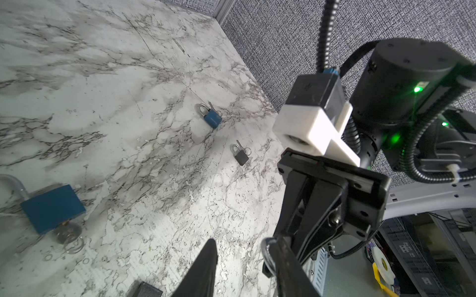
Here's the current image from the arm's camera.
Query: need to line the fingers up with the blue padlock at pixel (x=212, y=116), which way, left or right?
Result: To line up with the blue padlock at pixel (x=212, y=116), the gripper must shift left.
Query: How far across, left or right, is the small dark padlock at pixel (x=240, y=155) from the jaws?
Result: Relative to the jaws, the side-to-side position of the small dark padlock at pixel (x=240, y=155) is 0.006 meters left.
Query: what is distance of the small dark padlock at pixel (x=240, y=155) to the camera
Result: From the lens, the small dark padlock at pixel (x=240, y=155) is about 0.412 meters away.
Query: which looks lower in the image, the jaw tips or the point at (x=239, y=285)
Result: The point at (x=239, y=285) is lower in the image.
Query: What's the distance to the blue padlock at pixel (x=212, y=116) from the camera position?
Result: The range from the camera to the blue padlock at pixel (x=212, y=116) is 0.392 meters.
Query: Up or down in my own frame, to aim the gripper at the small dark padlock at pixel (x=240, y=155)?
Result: To aim directly at the small dark padlock at pixel (x=240, y=155), the end effector must shift, in its own frame, down.
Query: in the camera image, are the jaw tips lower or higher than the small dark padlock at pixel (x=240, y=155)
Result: In the camera image, the jaw tips appear lower than the small dark padlock at pixel (x=240, y=155).
